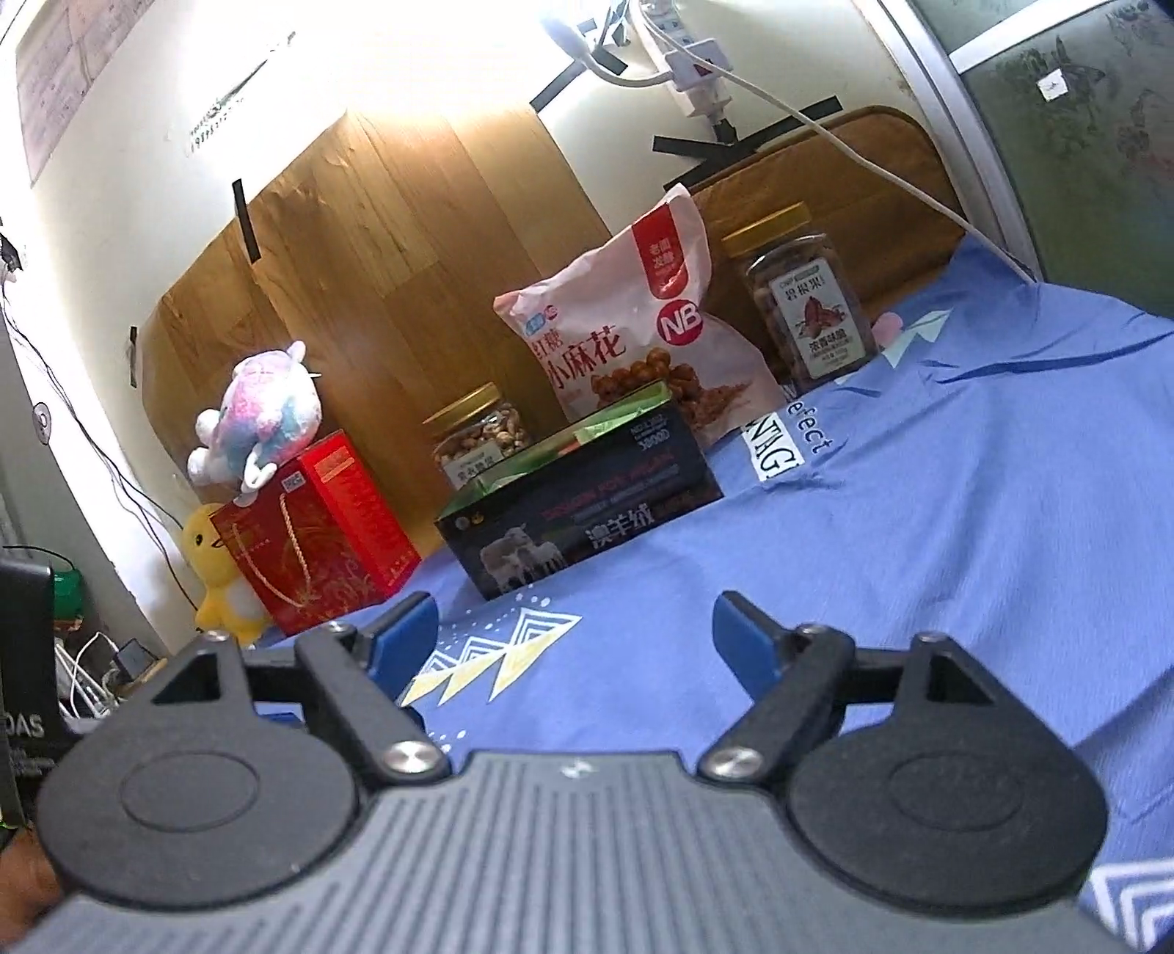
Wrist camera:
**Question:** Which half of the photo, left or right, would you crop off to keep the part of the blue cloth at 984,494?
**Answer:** Left

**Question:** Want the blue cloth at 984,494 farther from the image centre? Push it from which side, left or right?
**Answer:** Left

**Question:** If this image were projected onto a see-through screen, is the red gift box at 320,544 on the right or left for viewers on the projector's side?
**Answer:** Left

